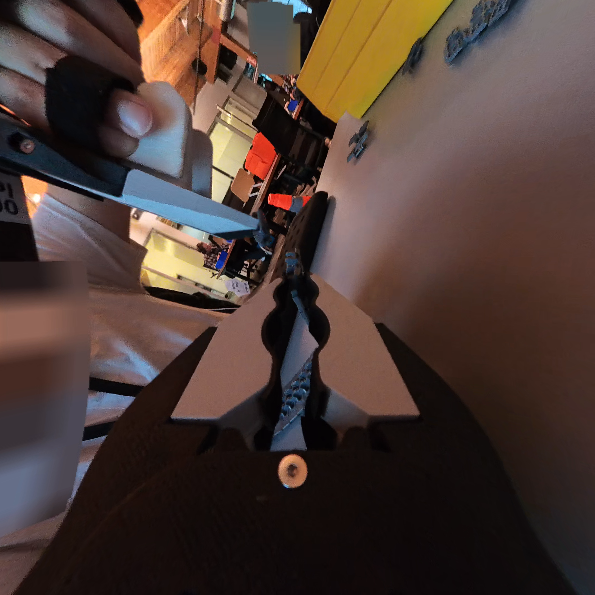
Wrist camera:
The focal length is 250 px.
> Which lies at a shorter distance from the camera: the point at (591, 192) or the point at (171, 308)?
The point at (591, 192).
> distance camera the point at (453, 293)
Its depth is about 116 mm.
> Need depth of the point at (43, 24) from the camera.
109 mm.
> Depth-wise, which is further back, the point at (175, 54) or the point at (581, 372)?
The point at (175, 54) lies farther out.
> Give me the depth of the point at (91, 27).
It's roughly 116 mm from the lens.
> What is the true 3D distance from the point at (43, 24) to the point at (581, 372)?
roughly 240 mm
> How far is the point at (91, 27) away from the point at (453, 293)?
About 209 mm.
